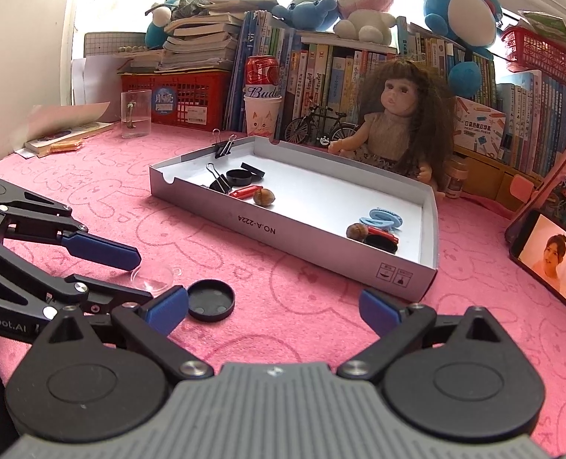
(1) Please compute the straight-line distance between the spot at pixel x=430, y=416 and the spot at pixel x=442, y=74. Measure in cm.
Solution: 62.6
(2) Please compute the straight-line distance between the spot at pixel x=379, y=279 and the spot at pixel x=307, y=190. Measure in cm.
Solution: 18.6
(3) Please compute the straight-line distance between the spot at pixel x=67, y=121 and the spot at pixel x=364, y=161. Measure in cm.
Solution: 68.3
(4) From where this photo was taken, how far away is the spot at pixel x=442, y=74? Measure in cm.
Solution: 44.7
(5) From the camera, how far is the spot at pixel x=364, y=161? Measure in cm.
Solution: 48.2
